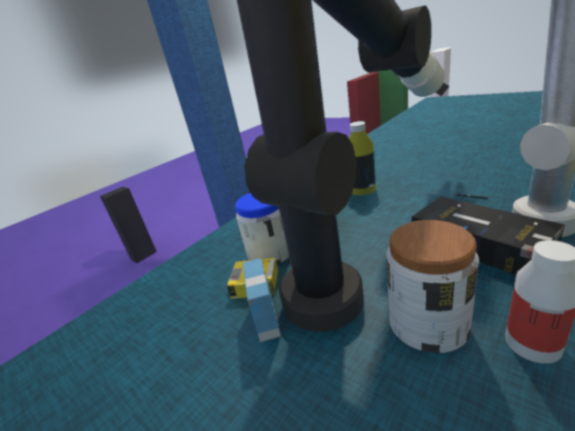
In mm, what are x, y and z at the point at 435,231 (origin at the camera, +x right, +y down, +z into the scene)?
(149, 16, 323)

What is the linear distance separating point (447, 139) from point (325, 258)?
0.734 metres

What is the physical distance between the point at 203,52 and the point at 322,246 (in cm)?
145.7

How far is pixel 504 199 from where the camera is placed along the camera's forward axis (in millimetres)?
574

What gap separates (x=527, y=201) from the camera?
0.484 metres

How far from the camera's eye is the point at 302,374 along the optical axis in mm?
340

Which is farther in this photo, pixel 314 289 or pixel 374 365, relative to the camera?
pixel 314 289

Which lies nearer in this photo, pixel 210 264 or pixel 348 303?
pixel 348 303

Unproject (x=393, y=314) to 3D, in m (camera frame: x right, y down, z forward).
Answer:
(0.115, 0.108, 0.348)

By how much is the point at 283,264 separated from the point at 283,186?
0.768 feet

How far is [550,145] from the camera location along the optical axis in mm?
413

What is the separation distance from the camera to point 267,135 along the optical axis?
31.1 centimetres

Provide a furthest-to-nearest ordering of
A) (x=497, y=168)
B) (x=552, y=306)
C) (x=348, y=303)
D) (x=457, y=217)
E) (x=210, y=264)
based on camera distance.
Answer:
1. (x=497, y=168)
2. (x=210, y=264)
3. (x=457, y=217)
4. (x=348, y=303)
5. (x=552, y=306)

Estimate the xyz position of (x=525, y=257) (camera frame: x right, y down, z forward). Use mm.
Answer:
(290, 51, 391)

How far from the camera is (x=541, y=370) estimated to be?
30.0 centimetres

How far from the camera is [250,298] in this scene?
35.8 cm

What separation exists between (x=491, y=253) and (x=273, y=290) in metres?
0.297

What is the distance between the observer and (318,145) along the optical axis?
11.50 inches

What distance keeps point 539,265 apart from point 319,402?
0.234 meters

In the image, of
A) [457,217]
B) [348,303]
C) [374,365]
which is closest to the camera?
[374,365]

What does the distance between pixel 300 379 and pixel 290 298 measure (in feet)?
0.301

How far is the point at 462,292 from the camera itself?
0.963 ft
